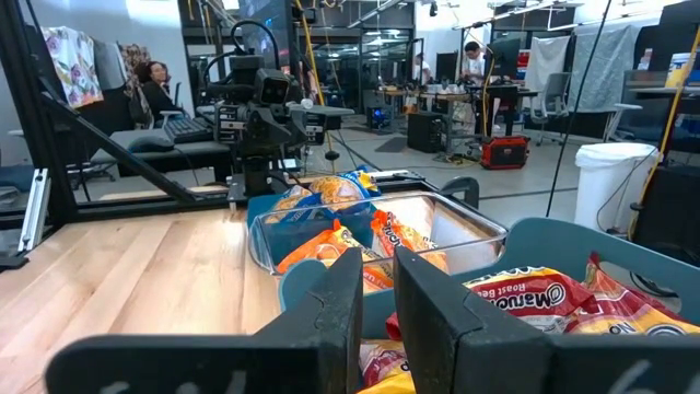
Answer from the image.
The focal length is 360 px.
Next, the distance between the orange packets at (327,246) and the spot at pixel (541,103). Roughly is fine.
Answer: About 517 cm
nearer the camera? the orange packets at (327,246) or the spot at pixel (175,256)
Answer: The orange packets at (327,246)
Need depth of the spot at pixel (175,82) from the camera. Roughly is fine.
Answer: About 450 cm
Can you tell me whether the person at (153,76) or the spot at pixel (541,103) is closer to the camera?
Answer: The person at (153,76)
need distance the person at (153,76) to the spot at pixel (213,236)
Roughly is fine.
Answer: About 413 cm
